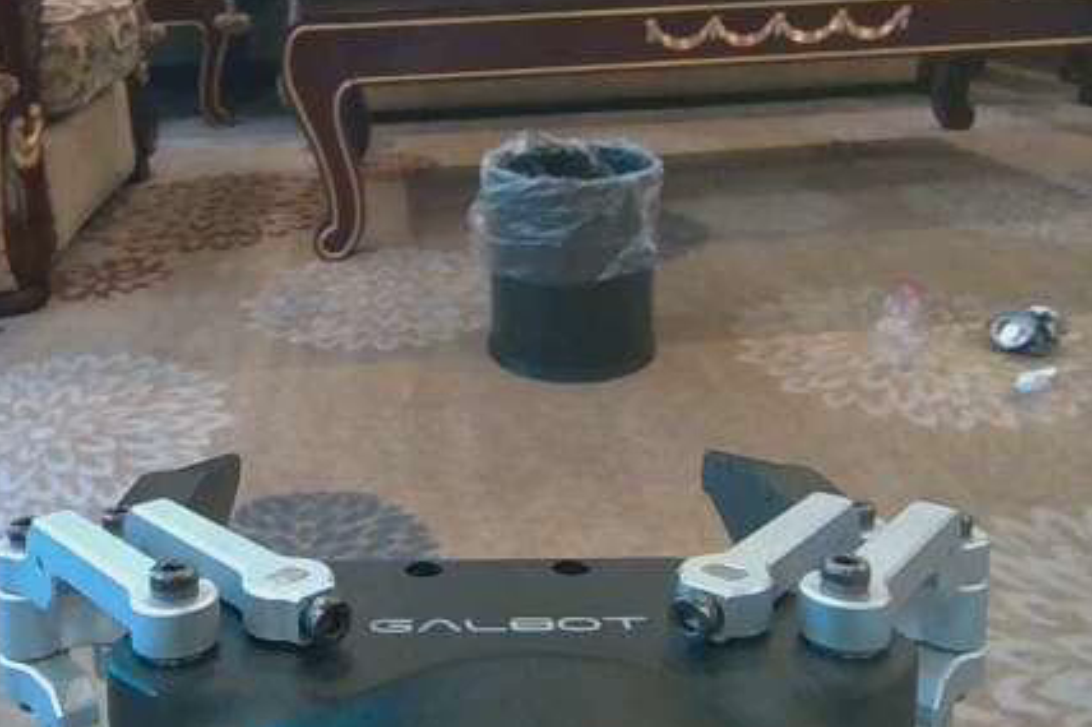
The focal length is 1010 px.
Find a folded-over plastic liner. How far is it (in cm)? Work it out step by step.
Pixel: (562, 215)
Endpoints: (473, 204), (656, 216)
Apparent size = √((656 − 473)² + (216 − 204)²) = 183 px
Real size ≈ 22.2 cm
Depth = focal length × real size ÷ apparent size = 1010 × 22.2 ÷ 183 = 122.5 cm
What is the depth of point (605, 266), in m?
1.230
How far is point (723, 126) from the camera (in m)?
2.657
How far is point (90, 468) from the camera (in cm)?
112.4
